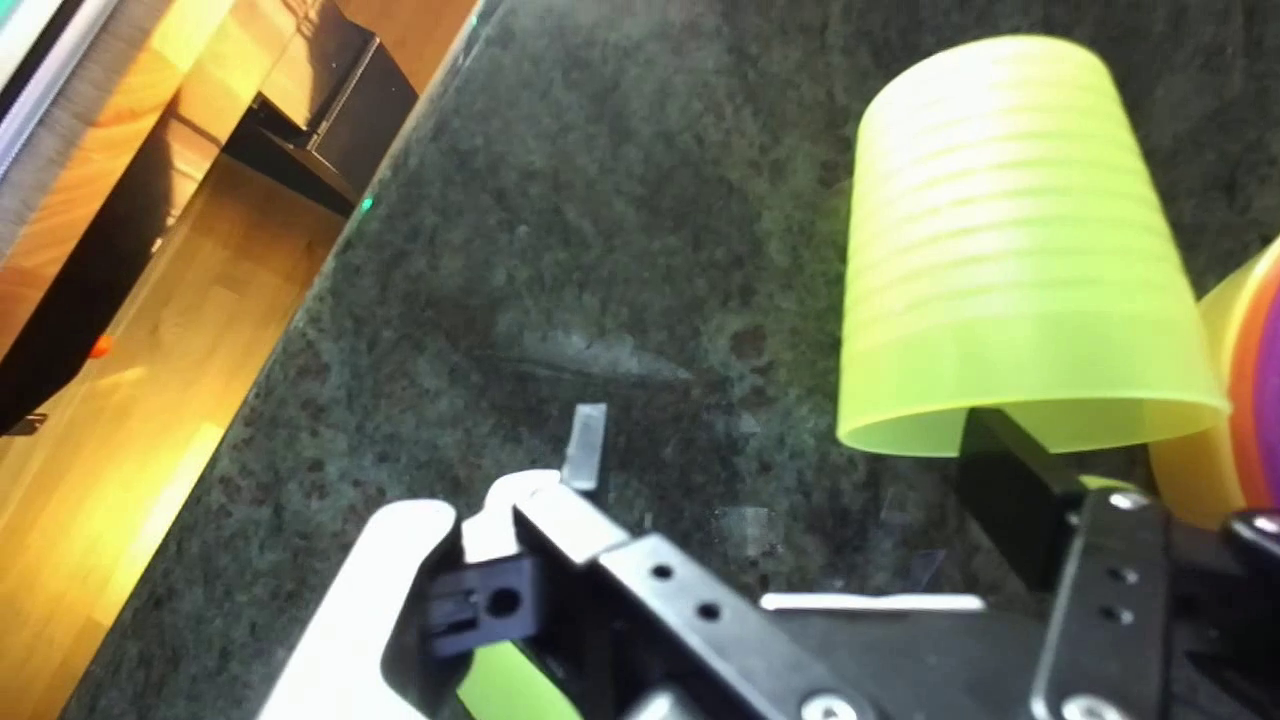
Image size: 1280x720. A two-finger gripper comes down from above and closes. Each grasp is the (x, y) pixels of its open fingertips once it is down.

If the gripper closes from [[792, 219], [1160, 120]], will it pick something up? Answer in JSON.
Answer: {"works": true}

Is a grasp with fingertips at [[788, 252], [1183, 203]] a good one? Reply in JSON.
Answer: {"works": true}

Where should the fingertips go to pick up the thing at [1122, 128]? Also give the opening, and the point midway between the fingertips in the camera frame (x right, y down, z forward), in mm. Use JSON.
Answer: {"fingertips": [[797, 265], [1186, 235]], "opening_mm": 86, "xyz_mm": [77, -25, 165]}

